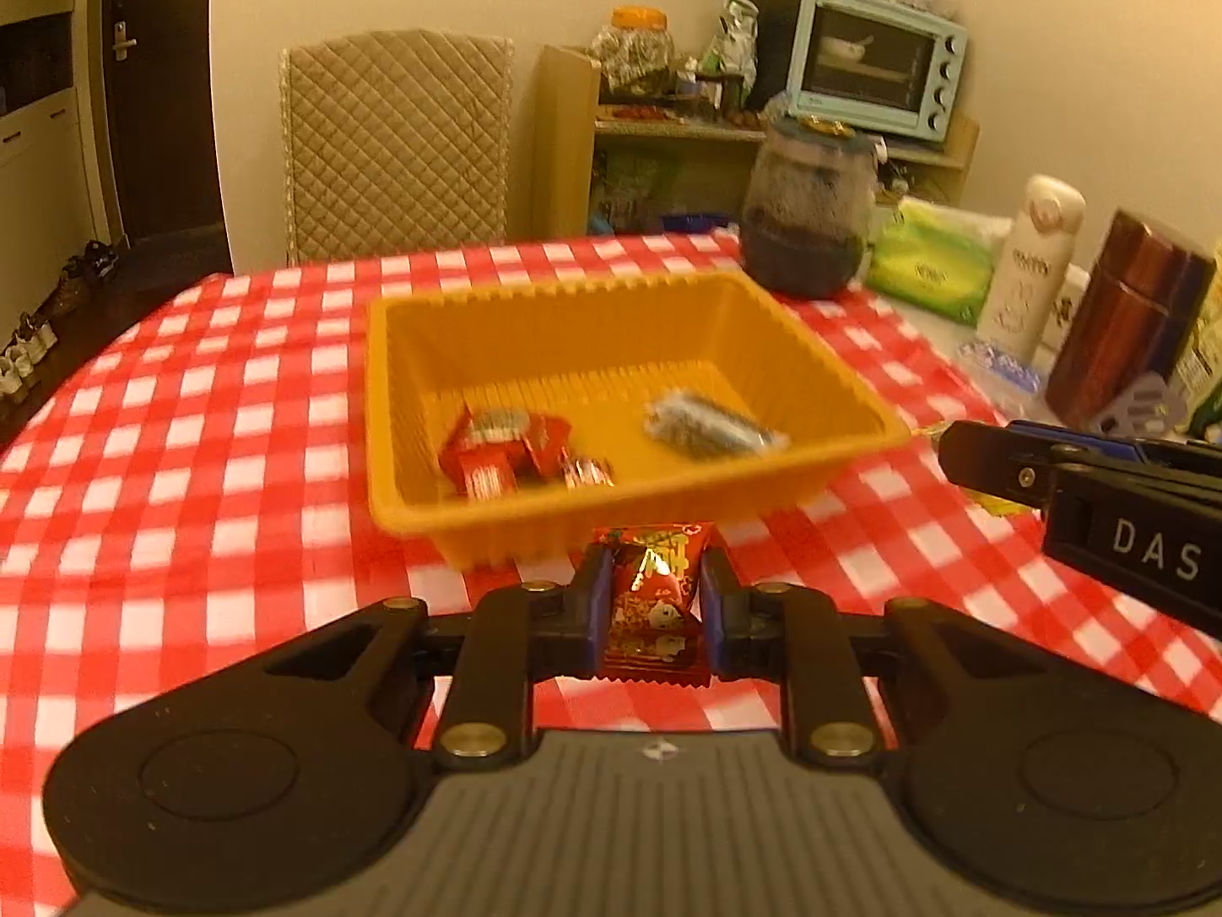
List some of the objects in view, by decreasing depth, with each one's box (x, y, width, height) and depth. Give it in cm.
- glass jar: [588, 6, 86, 92]; 109.2 cm
- beige quilted chair: [281, 30, 232, 234]; 100.0 cm
- green tissue pack: [867, 197, 146, 129]; 61.8 cm
- white bottle: [1041, 263, 49, 91]; 56.6 cm
- glass jar: [740, 117, 135, 182]; 55.2 cm
- white bottle: [976, 176, 108, 189]; 50.4 cm
- yellow plastic basket: [366, 272, 543, 295]; 44.9 cm
- brown metal thermos: [1045, 210, 169, 218]; 39.8 cm
- silver wrapped snack: [646, 390, 143, 68]; 38.2 cm

